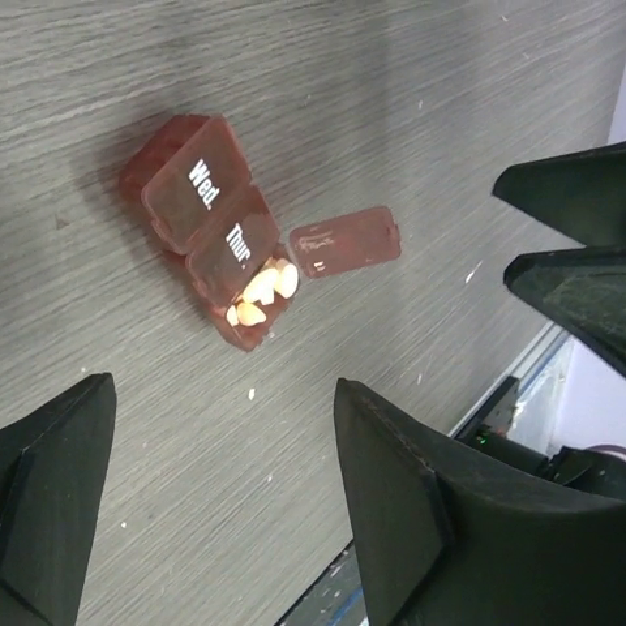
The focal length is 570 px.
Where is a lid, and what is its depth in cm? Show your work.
Position in the image: (348, 241)
Edge pixels: (296, 257), (398, 229)
Size in the image = √((398 - 296)² + (257 - 229)²) = 106 px
True size ≈ 3.9 cm
Depth = focal length × true size / size in the image = 570 × 3.9 / 106 = 21.0 cm
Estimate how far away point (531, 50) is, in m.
0.37
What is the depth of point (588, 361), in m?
0.72
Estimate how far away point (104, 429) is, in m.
0.13
